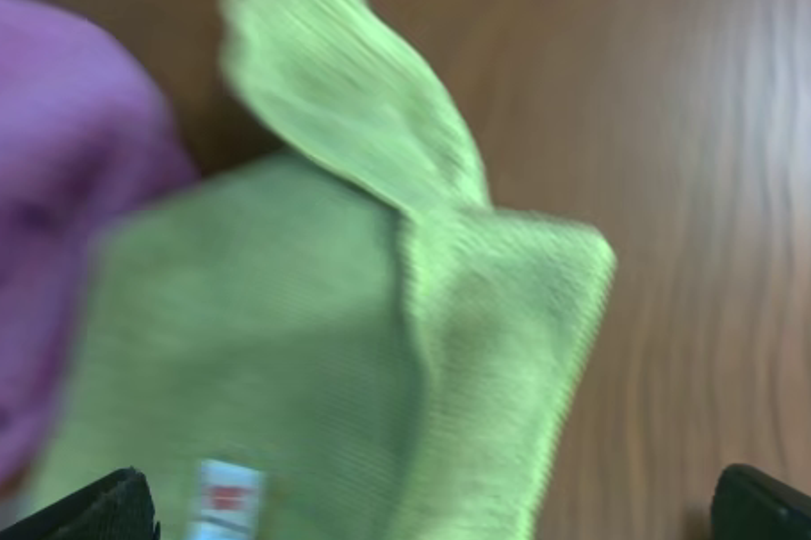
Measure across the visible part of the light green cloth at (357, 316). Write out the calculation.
Actual size ≈ 16.7 cm
Edges: (103, 251), (578, 373)
Apparent size = √((578 - 103)² + (373 - 251)²) = 490 px
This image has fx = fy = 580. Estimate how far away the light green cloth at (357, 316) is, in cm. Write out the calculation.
Depth = focal length · actual size / apparent size = 580 · 16.7 / 490 = 19.8 cm
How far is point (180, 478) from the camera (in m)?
0.19
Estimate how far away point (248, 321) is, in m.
0.19
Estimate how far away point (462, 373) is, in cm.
18.7
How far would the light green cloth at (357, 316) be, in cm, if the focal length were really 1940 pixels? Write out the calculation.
Depth = focal length · actual size / apparent size = 1940 · 16.7 / 490 = 66.1 cm
